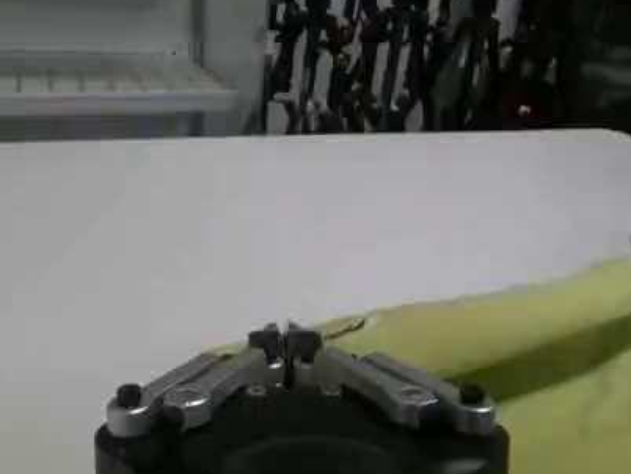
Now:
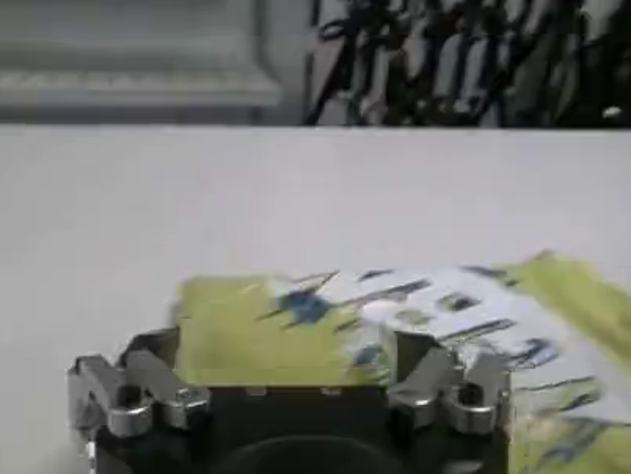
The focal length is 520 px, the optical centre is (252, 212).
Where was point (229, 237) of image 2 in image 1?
[274, 257]
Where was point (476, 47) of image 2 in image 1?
[404, 51]
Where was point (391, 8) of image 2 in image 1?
[331, 13]
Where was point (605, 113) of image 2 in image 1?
[519, 111]
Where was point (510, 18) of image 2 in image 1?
[431, 23]
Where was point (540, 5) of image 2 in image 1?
[457, 12]
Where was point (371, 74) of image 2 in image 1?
[314, 77]
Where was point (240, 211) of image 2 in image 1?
[271, 228]
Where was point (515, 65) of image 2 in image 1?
[437, 67]
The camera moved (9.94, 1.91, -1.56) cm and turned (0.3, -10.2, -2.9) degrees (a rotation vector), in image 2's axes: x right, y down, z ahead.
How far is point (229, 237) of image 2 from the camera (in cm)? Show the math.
In image 1: (274, 257)
Lens distortion: small
Corrected for the turn = (274, 257) rotated by (-0.3, 10.2, 2.9) degrees = (366, 264)
Shift in x = 366 - 229 = 137 px
Pixels from centre = 366 - 252 = 114 px
Depth = (focal length × move right - pixels from centre × move ahead) / shift = (520 × 9.94 - 114 × (-1.56)) / 137 = (5168.8 - (-177.84)) / 137 = 5346.64 / 137 = 39.0 cm
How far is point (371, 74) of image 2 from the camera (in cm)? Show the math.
In image 1: (314, 77)
Lens distortion: small
Corrected for the turn = (314, 77) rotated by (-0.3, 10.2, 2.9) degrees = (418, 80)
Shift in x = 418 - 371 = 47 px
Pixels from centre = 418 - 252 = 166 px
Depth = (focal length × move right - pixels from centre × move ahead) / shift = (520 × 9.94 - 166 × (-1.56)) / 47 = (5168.8 - (-258.96)) / 47 = 5427.76 / 47 = 115.5 cm
